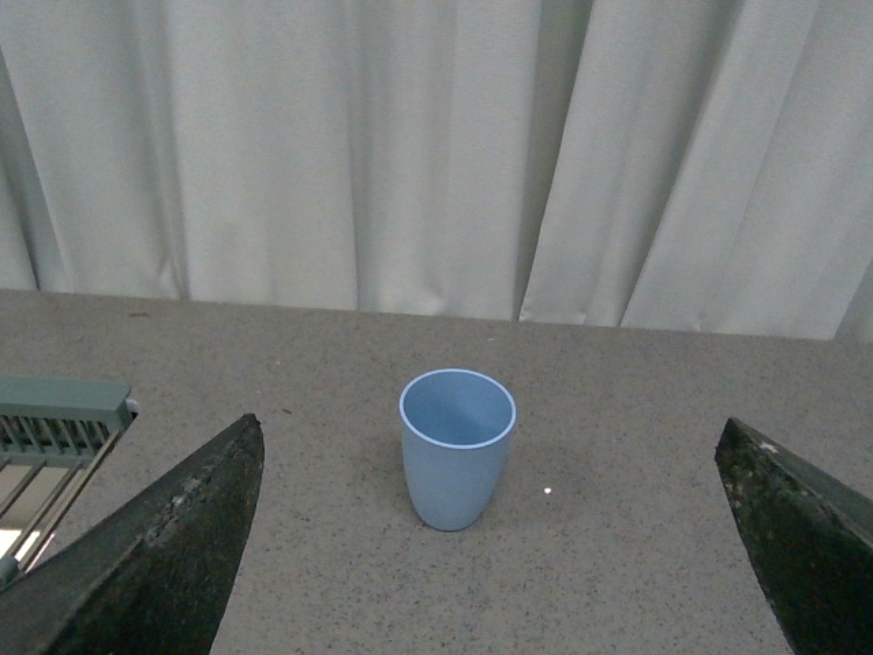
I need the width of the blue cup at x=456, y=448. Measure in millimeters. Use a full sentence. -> The width across the blue cup at x=456, y=448 works out to 70 mm.
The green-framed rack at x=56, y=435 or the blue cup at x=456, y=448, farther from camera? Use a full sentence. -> Of the green-framed rack at x=56, y=435 and the blue cup at x=456, y=448, the camera is farther from the green-framed rack.
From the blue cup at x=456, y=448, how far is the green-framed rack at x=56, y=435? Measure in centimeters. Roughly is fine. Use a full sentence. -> The vector from the blue cup at x=456, y=448 to the green-framed rack at x=56, y=435 has a length of 38 cm.
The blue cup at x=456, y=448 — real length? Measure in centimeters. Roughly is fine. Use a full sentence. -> The estimate for the length of the blue cup at x=456, y=448 is 12 cm.
